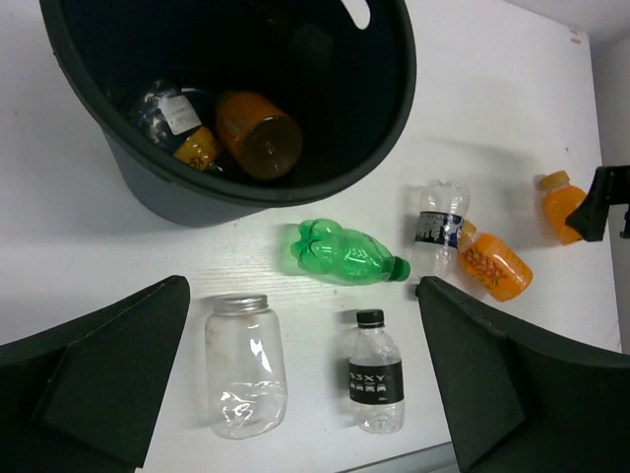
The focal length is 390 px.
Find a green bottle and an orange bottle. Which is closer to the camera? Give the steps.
Green bottle: at (348, 255), depth: about 42.2 cm
Orange bottle: at (486, 258), depth: about 50.5 cm
Depths: 42.2 < 50.5
Answer: green bottle
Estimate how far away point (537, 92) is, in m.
0.674
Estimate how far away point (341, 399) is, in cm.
45.3
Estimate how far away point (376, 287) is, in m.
0.491
